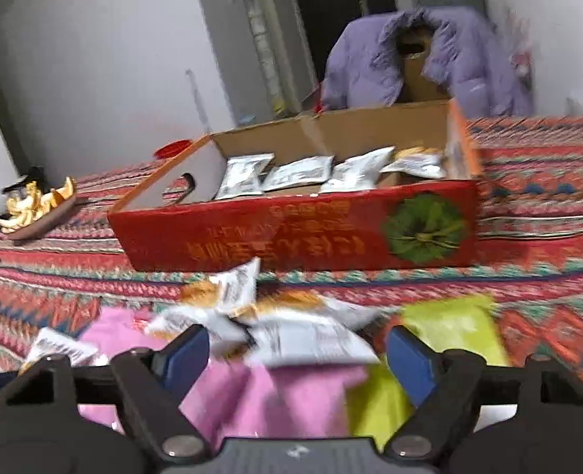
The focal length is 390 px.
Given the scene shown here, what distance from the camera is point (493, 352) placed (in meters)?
0.174

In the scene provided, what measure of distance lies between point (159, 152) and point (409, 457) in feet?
10.574

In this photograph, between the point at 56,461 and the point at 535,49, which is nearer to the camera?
the point at 56,461

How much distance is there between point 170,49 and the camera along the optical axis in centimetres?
261.5

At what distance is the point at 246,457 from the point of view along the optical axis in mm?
53

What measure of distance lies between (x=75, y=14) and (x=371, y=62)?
2.968 m

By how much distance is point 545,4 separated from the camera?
42.94 inches

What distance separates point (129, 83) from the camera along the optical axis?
2.860 meters

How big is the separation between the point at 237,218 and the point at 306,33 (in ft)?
15.448

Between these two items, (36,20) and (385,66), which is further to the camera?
(36,20)

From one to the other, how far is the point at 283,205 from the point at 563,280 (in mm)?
208

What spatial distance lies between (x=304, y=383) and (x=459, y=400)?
0.361 ft

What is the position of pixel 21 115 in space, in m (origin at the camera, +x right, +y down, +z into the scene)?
(-2.997, -1.345, 3.383)

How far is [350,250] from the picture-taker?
284 mm

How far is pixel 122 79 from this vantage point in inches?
112.20

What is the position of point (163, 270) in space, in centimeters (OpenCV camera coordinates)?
(-12.5, 3.2, 36.4)

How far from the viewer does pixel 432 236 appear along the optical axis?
0.257 m

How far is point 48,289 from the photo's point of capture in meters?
0.400

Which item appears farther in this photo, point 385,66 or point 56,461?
point 385,66

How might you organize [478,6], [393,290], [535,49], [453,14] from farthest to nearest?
[478,6] > [535,49] > [453,14] > [393,290]

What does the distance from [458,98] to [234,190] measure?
32.38 inches

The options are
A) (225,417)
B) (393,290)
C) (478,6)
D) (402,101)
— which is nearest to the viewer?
(225,417)

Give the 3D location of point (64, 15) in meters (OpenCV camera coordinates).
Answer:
(-2.033, -1.973, 2.618)
